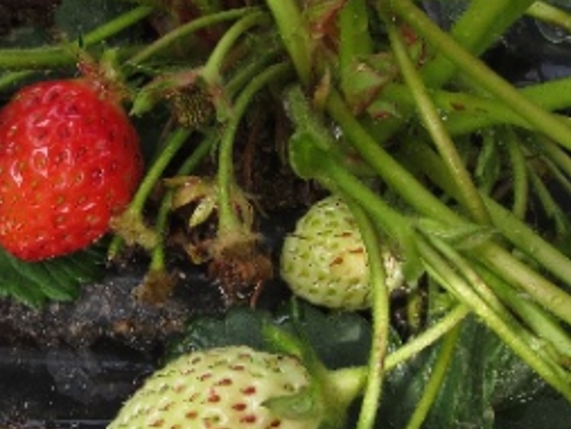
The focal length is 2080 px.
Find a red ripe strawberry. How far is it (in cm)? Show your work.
Pixel: (57, 168)
Edge pixels: (19, 256), (95, 82)
Apparent size = √((95 - 19)² + (256 - 82)²) = 190 px
Physical size ≈ 3.6 cm
Depth = focal length · physical size / apparent size = 2080 · 3.6 / 190 = 39.4 cm
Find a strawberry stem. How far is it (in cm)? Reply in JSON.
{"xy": [364, 407], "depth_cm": 36.3}
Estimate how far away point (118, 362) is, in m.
0.427
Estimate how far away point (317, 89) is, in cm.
40.7
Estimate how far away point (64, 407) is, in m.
0.422
